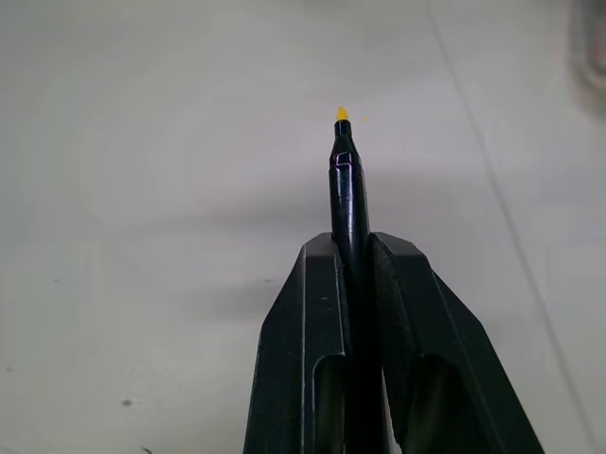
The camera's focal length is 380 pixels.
Prompt: Between the thin black marker at pixel (345, 193) and pixel (499, 381), how far is it (millimeters)? Number only.
Response: 55

Prompt: which of pixel (509, 213) and the thin black marker at pixel (345, 193) does the camera see from farther away
Response: pixel (509, 213)

Prompt: Taking 32 mm as the threshold, is pixel (499, 381) beyond it from the camera?
Response: yes

Prompt: Quick check: how far is pixel (490, 368) from pixel (317, 285) (millimeters)? Number only.
Response: 31

